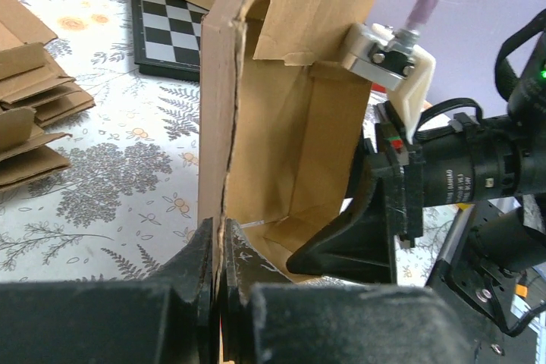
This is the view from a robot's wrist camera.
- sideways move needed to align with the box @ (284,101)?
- Just about 1.9 in to the right.
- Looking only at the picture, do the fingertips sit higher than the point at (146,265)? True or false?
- True.
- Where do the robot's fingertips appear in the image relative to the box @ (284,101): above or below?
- The robot's fingertips appear below the box @ (284,101) in the image.
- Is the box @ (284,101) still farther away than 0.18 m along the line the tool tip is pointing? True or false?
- false
